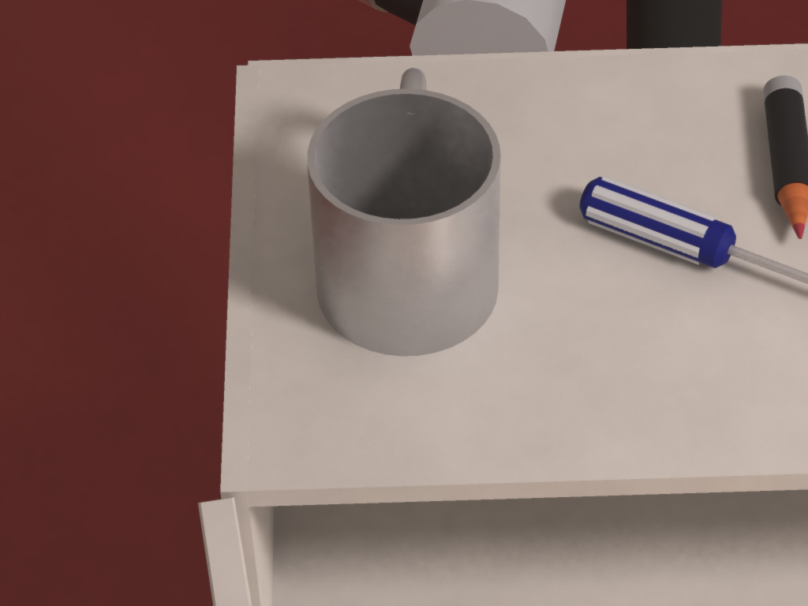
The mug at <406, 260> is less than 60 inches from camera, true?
yes

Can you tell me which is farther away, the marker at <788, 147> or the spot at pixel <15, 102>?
the spot at pixel <15, 102>

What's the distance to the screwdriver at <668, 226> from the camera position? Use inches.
approx. 36.1 inches

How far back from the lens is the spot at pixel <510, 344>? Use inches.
approx. 35.4 inches

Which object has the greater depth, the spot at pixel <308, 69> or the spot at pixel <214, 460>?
the spot at pixel <214, 460>

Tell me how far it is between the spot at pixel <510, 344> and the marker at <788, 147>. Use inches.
approx. 6.1 inches

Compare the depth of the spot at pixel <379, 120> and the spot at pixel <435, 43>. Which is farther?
the spot at pixel <435, 43>

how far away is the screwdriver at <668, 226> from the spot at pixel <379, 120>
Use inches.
approx. 5.0 inches

